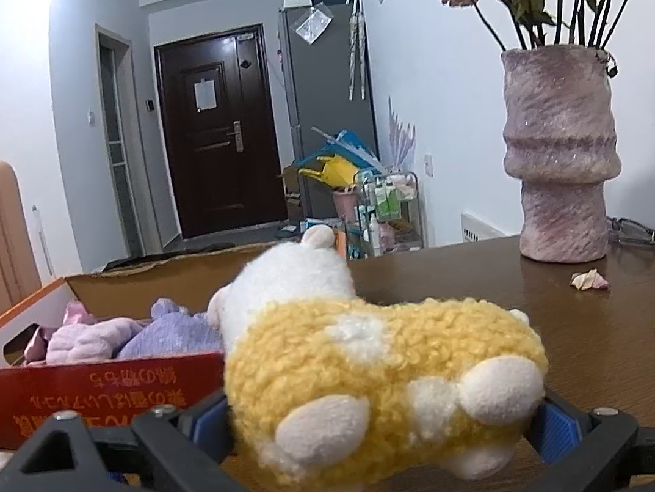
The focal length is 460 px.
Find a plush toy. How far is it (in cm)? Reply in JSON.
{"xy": [345, 392], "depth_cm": 10.3}
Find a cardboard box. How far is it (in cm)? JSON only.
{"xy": [16, 403], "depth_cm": 22.0}
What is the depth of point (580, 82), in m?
0.405
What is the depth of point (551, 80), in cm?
41.3
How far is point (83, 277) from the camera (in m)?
0.423
